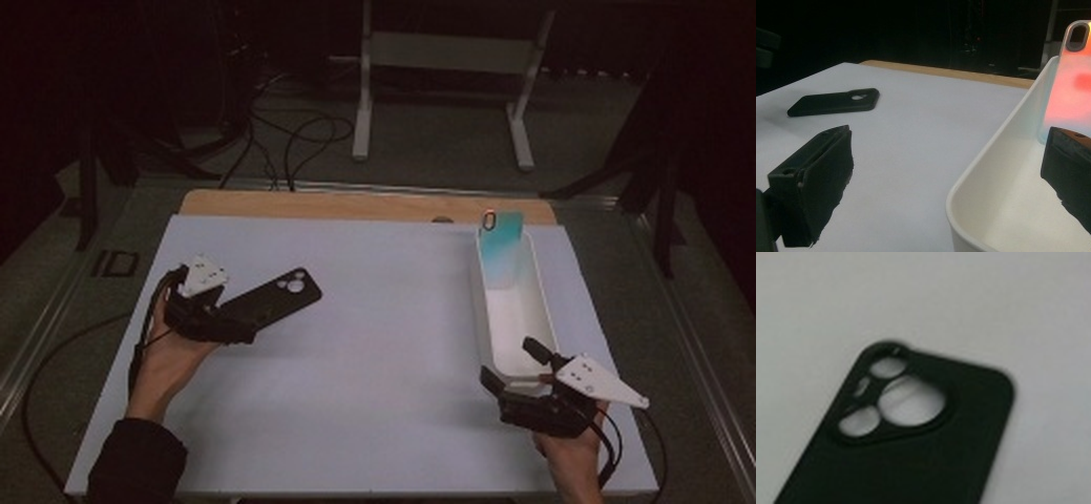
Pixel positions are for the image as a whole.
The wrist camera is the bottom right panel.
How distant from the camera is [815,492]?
8.48 inches

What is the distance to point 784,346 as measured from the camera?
0.932 ft

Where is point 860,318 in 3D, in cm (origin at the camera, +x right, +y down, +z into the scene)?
(-3.4, -3.2, 29.6)

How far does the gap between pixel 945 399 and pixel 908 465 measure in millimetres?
38

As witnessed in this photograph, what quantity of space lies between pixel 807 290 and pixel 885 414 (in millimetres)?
109

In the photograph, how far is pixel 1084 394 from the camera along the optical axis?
0.26m

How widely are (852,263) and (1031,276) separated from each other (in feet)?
0.34

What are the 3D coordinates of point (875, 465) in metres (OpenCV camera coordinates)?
(-0.020, 0.036, 0.223)

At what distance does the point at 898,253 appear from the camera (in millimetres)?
334

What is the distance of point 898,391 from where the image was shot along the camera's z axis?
250mm

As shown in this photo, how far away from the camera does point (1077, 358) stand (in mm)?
273

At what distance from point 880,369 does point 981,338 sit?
0.06 m

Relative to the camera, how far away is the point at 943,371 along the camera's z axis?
256 mm

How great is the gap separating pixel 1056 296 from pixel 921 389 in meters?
0.10

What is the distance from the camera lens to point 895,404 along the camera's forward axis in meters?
0.25

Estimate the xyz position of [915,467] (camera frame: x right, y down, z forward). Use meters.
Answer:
(-0.003, 0.037, 0.223)

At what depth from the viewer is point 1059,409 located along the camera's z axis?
253mm

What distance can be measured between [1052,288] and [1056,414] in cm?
8.8
